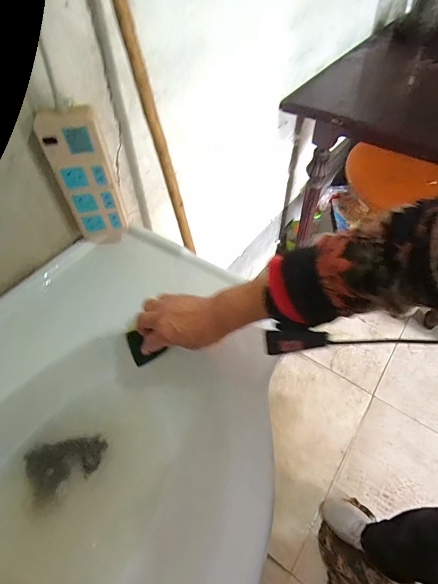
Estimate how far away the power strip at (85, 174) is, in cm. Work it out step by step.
Endpoints: (60, 109), (108, 243)
Actual size ≈ 21.9 cm
Apparent size = √((108 - 60)² + (243 - 109)²) = 142 px
Focal length ≈ 340 px
Distance = focal length · actual size / apparent size = 340 · 21.9 / 142 = 52.4 cm
